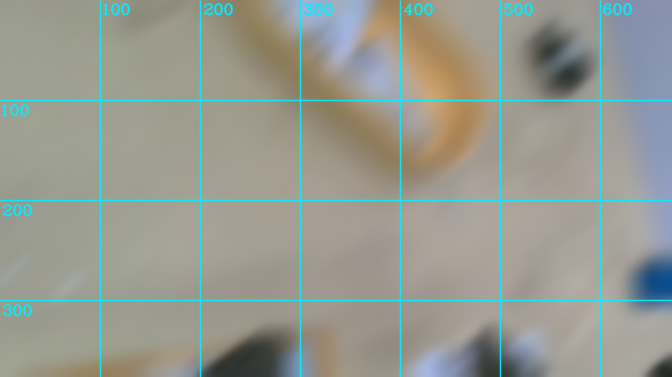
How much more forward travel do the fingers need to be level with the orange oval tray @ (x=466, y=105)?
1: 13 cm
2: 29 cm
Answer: 2
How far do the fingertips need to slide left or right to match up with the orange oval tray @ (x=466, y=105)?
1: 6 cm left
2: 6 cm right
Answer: 2
